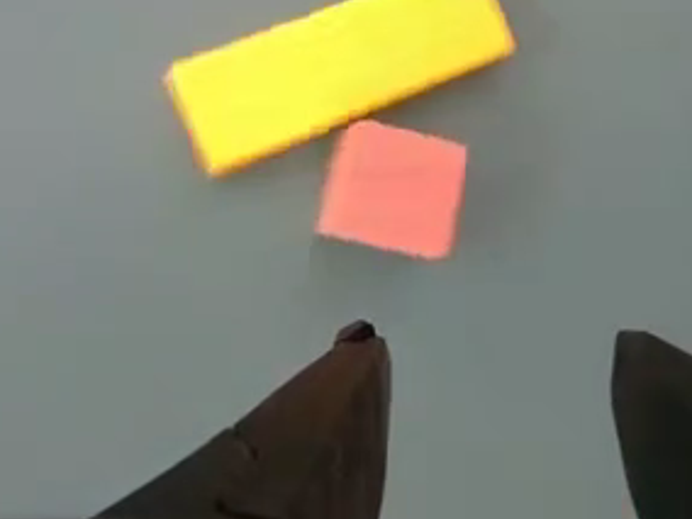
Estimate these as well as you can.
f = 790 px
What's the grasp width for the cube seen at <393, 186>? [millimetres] Approximately 35 millimetres.
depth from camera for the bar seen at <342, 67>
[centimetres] 20.6 centimetres, roughly.
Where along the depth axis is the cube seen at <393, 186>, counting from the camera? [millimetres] 200 millimetres or so.
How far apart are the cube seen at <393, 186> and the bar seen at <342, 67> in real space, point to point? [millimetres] Roughly 35 millimetres in a straight line.
